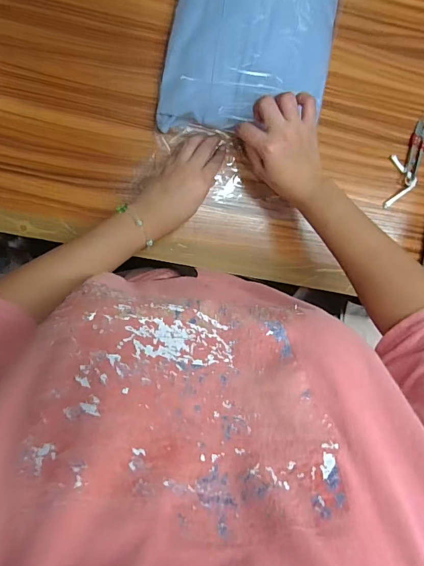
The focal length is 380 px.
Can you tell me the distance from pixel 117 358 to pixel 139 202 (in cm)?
25.6

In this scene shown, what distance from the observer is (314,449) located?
0.638 feet

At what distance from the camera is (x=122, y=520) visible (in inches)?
6.11

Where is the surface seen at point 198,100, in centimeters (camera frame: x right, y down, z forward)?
(-1.7, -22.6, 45.9)

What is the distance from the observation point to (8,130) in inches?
17.87

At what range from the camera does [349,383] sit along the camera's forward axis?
0.223 metres

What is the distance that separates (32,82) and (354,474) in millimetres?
522

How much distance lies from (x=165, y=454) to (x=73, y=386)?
5.5 cm

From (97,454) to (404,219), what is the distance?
53.1cm

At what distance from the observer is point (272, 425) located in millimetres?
207

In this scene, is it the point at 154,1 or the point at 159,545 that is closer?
the point at 159,545

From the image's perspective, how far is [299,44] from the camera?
46.0cm

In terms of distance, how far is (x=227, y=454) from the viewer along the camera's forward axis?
19.4cm

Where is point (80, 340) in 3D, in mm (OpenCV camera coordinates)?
(-73, 31, 214)

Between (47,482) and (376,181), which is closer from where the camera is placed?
(47,482)

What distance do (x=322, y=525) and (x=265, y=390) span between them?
7.0cm

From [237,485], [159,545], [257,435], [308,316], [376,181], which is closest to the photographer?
[159,545]

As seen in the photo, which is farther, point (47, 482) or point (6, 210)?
point (6, 210)

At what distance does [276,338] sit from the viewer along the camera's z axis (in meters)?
0.248

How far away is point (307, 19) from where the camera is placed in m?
0.463

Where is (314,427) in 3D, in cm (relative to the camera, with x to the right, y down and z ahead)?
(5.3, 7.5, 20.4)

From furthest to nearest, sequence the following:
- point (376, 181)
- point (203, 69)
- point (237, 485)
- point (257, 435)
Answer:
1. point (376, 181)
2. point (203, 69)
3. point (257, 435)
4. point (237, 485)

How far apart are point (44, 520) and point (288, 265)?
426mm
